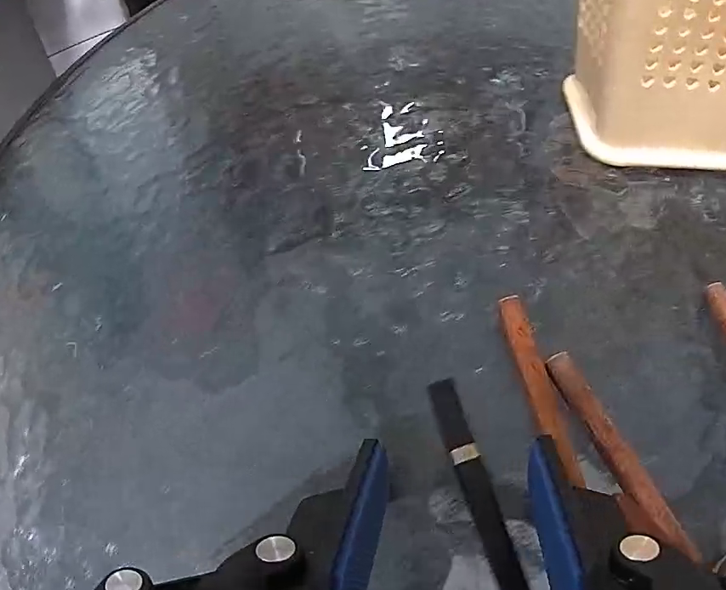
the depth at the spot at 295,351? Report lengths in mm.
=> around 156 mm
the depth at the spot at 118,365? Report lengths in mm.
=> around 166 mm
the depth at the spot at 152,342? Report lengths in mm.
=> around 168 mm
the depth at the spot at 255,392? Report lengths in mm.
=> around 150 mm
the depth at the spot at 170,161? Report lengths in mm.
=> around 225 mm
